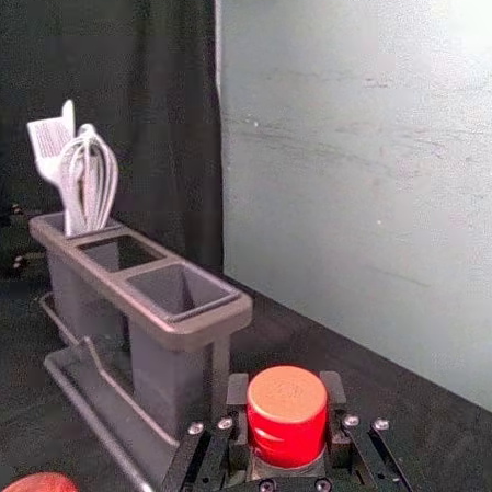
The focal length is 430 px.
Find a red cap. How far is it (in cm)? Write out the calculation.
Pixel: (288, 396)
Opposite edges: (287, 366), (287, 467)
Size in the image = 467 − 366 = 101 px
True size ≈ 2.9 cm
Depth = focal length × true size ÷ size in the image = 430 × 2.9 ÷ 101 = 12.3 cm
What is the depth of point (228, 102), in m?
1.008
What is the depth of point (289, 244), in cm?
99.0
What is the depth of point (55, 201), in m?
0.931
